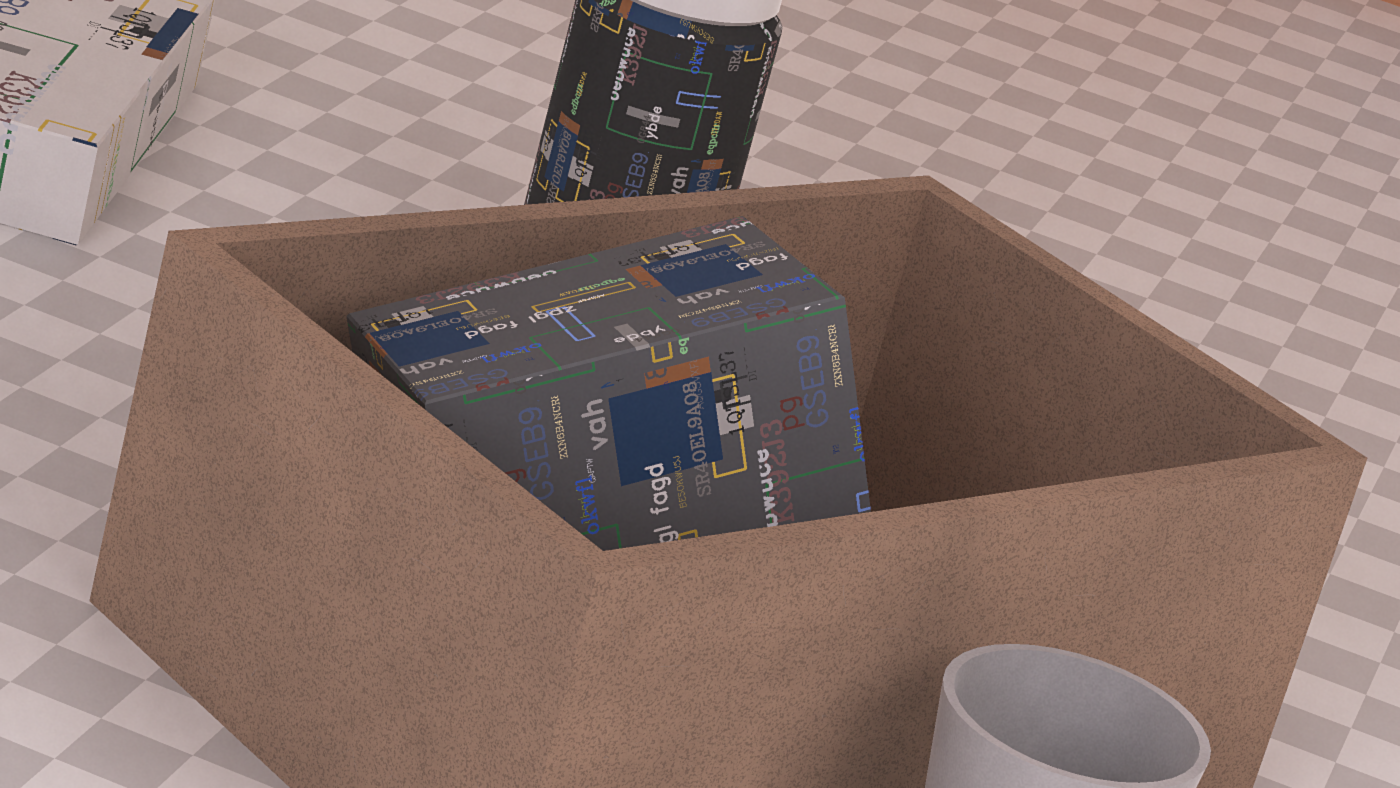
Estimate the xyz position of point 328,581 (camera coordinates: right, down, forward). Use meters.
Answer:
(-0.101, 0.051, 1.122)

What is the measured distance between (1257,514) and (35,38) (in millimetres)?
524

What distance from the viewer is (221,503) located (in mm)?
1156

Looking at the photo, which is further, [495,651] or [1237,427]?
[1237,427]

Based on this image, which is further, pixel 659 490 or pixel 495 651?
pixel 659 490

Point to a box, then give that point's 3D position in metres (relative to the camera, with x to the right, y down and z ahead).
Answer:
[644, 384], at (-0.015, -0.003, 1.137)

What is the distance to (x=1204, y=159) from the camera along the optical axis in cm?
183.0

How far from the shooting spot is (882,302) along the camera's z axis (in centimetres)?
136.2

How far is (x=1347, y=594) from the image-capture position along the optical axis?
144.1 centimetres

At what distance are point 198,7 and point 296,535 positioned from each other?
48.6 centimetres

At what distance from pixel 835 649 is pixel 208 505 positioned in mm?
185

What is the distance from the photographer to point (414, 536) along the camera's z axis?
109.1 centimetres

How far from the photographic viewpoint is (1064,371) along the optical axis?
1310 millimetres

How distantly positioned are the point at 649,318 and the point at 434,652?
122 mm

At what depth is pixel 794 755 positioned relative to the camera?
1.123m

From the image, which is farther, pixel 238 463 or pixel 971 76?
pixel 971 76

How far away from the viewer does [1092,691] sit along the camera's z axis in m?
1.131

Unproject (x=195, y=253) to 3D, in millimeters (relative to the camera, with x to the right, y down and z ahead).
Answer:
(-141, -39, 1155)
